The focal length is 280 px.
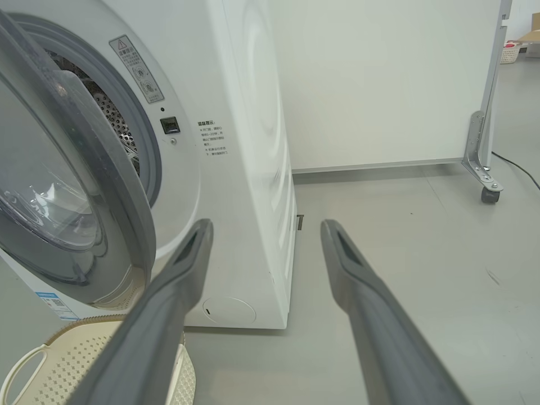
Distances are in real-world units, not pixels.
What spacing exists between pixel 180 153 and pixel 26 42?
0.19m

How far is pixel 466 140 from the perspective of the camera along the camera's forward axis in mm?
841

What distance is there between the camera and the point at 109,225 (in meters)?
0.25

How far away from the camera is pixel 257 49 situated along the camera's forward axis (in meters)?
0.41

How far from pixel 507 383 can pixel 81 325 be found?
640 millimetres

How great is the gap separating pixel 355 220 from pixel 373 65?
41.7cm

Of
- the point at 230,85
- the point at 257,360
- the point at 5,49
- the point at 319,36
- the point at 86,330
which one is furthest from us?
the point at 319,36

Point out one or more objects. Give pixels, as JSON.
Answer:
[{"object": "washing machine door", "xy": [25, 157]}]

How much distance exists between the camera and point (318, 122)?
851 mm

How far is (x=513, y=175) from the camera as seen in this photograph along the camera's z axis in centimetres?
79.8

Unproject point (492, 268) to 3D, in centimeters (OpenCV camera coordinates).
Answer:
(44.9, 13.2, 55.9)

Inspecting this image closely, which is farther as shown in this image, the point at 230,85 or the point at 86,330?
the point at 86,330

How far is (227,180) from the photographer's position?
360mm

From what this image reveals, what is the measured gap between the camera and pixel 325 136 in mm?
872

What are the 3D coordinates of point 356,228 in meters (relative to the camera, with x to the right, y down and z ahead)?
(0.249, 0.075, 0.804)

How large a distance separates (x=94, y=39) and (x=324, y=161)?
71.8 cm

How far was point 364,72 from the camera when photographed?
76.0 cm

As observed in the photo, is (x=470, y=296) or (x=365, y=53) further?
(x=365, y=53)
